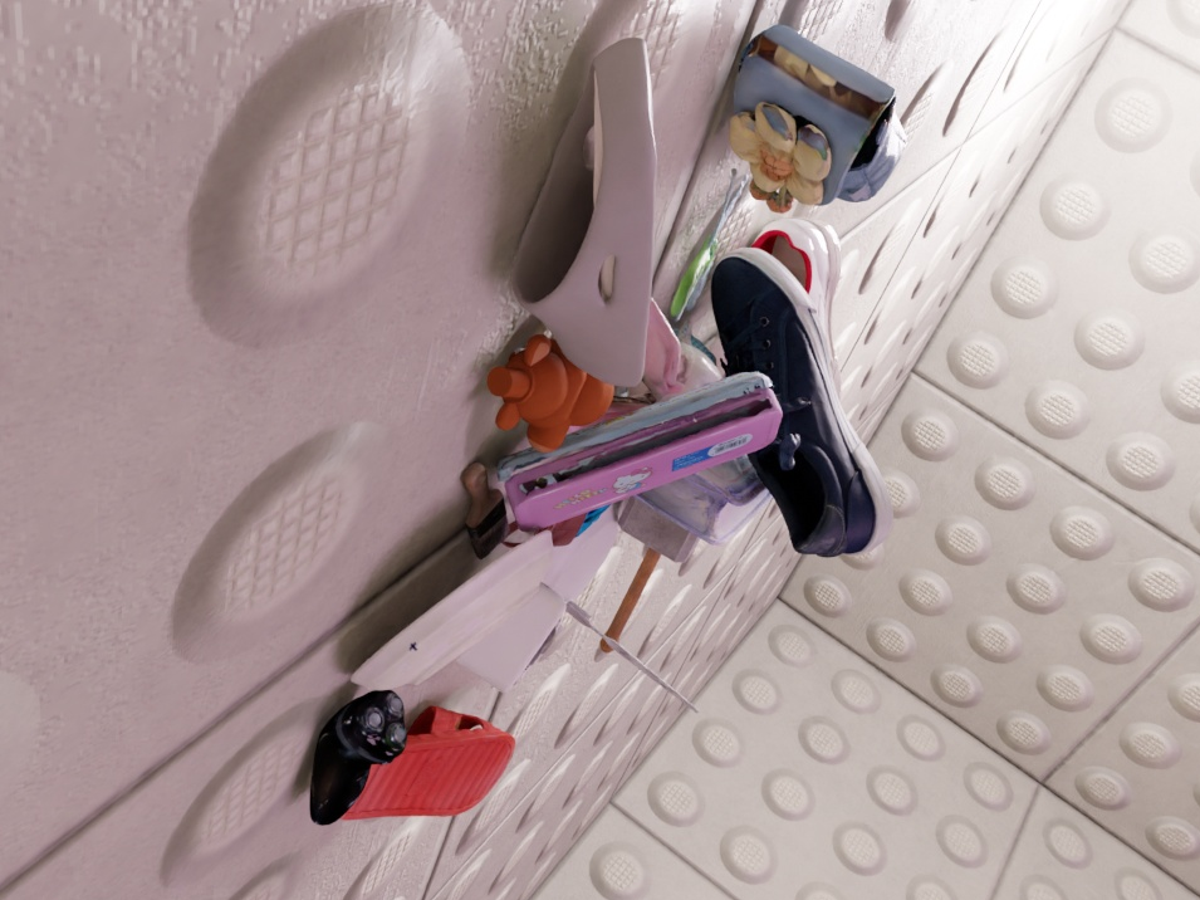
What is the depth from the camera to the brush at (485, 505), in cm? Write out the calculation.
Opposite edges: (473, 462), (492, 553)
Actual size across the view ~ 7.1 cm
Size in the image = sqrt((492 - 473)**2 + (553 - 462)**2) = 93 px
Focal length ~ 1150 px
Depth = focal length * actual size / size in the image = 1150 * 7.1 / 93 = 87.8 cm
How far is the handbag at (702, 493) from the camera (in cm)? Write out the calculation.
Opposite edges: (606, 418), (765, 501)
Actual size across the view ~ 16.2 cm
Size in the image = sqrt((765 - 606)**2 + (501 - 418)**2) = 179 px
Depth = focal length * actual size / size in the image = 1150 * 16.2 / 179 = 104.1 cm
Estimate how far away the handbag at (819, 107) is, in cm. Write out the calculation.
Opposite edges: (782, 24), (782, 212)
Actual size across the view ~ 14.0 cm
Size in the image = 212 - 24 = 188 px
Depth = focal length * actual size / size in the image = 1150 * 14.0 / 188 = 85.6 cm
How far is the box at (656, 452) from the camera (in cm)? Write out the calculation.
Opposite edges: (505, 502), (779, 403)
Actual size across the view ~ 21.7 cm
Size in the image = sqrt((779 - 505)**2 + (502 - 403)**2) = 291 px
Depth = focal length * actual size / size in the image = 1150 * 21.7 / 291 = 85.8 cm
